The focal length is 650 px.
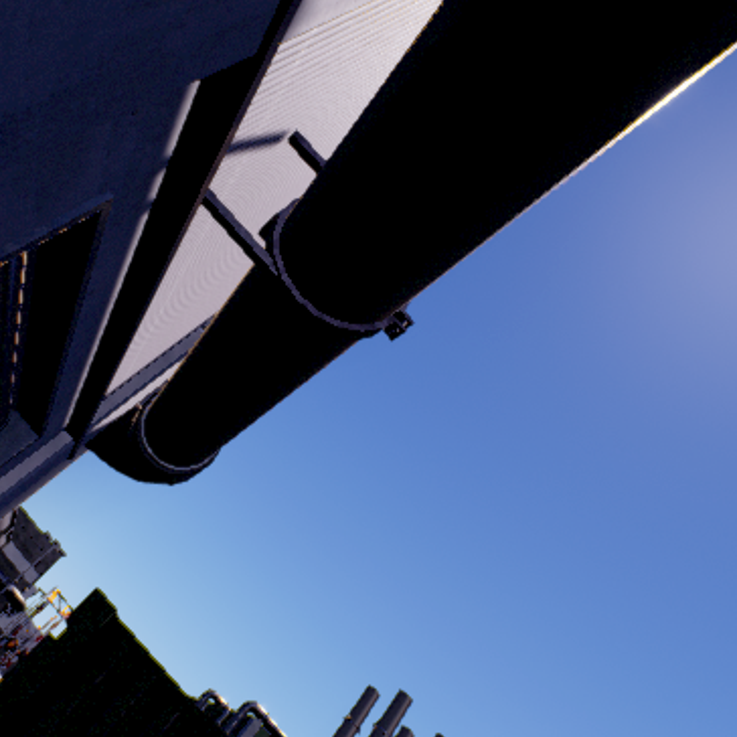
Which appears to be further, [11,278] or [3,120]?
[11,278]

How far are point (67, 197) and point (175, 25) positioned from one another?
4.14 feet

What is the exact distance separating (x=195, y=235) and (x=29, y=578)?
63643 mm

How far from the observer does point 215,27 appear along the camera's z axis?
2.19 m

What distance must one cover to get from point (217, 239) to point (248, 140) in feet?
6.05

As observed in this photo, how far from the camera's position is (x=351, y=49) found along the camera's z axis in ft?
13.9

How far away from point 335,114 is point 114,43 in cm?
373

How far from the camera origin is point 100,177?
9.77ft

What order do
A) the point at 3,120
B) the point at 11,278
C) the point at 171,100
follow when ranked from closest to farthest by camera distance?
the point at 3,120 → the point at 171,100 → the point at 11,278

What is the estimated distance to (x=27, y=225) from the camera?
2822mm

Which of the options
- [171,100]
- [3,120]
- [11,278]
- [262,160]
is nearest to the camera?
[3,120]

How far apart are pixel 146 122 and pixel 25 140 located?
109 cm

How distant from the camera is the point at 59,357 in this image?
5.04 m

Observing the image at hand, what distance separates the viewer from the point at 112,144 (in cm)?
280

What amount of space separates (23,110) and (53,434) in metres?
7.09

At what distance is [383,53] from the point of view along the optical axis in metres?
4.90

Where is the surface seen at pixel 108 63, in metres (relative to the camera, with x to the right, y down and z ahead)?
(-0.83, -0.97, 1.88)

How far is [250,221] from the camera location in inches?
247

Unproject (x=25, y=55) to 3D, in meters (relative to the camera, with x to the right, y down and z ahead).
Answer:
(-0.93, -0.85, 1.56)

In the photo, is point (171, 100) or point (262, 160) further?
point (262, 160)

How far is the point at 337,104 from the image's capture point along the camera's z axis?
511cm

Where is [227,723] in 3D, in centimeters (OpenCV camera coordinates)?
(-1382, 3293, 6383)
